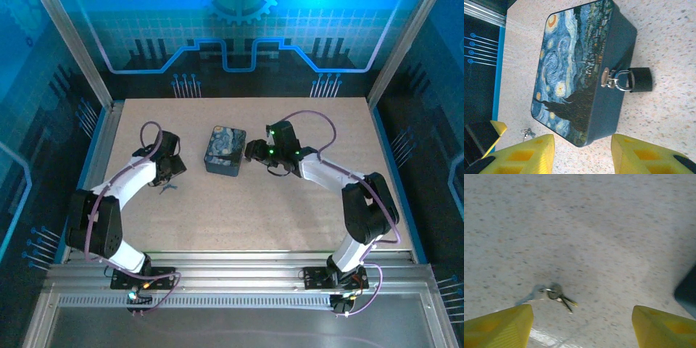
To bring the jaws onto the padlock located at (640, 79) vertically in the wrist view, the gripper should travel 0.5cm up.
In the photo, the dark blue swirl-patterned tin located at (572, 72) is found to the left of the gripper.
The left/right displacement of the padlock located at (640, 79) relative to the tool tip is 7.2cm right.
The up/down offset of the dark blue swirl-patterned tin located at (572, 72) from the tool axis, in the tool frame, is 1.0cm up.
The distance from the camera to the padlock located at (640, 79) is 17.4cm.
